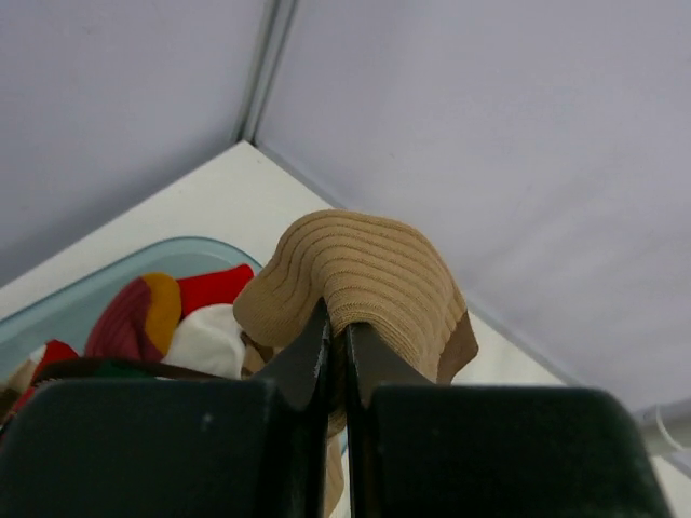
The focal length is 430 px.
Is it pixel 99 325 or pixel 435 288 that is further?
pixel 99 325

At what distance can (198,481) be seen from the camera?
3.0 cm

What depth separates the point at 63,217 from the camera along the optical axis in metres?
0.443

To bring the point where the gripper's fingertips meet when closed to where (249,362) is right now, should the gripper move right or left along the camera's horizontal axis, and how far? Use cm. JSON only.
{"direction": "left", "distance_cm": 7.7}

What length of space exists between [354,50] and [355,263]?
1.476ft

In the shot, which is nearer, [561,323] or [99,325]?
[99,325]

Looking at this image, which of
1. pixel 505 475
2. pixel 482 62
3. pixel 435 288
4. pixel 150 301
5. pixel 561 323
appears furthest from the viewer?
pixel 561 323

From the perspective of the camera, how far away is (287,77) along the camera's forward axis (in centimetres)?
56.8

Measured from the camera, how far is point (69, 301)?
32.4 centimetres

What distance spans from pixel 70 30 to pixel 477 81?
0.382 metres

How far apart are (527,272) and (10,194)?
0.582 meters

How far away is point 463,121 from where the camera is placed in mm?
495

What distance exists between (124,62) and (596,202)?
1.660ft

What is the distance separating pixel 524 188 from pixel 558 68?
137mm

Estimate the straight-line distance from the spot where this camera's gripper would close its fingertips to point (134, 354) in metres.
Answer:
0.248

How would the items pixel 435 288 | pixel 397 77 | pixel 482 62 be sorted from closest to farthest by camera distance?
pixel 435 288, pixel 482 62, pixel 397 77

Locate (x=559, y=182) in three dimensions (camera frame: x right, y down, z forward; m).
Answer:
(0.245, -0.090, 0.484)

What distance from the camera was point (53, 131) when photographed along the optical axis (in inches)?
14.19

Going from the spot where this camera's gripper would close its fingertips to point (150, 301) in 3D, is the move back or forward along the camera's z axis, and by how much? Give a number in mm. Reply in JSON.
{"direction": "forward", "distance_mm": 187}

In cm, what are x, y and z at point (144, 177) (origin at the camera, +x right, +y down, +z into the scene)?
(-25.1, -10.4, 52.2)

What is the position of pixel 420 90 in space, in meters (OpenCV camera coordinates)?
(0.087, -0.201, 0.497)

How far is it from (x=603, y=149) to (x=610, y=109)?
0.042 m

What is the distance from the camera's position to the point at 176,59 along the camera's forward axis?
0.429m

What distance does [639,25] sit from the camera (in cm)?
37.4

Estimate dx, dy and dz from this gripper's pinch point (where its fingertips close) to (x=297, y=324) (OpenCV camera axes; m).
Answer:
(-0.014, 0.004, 0.003)

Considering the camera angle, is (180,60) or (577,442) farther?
(180,60)

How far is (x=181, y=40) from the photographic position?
0.416m
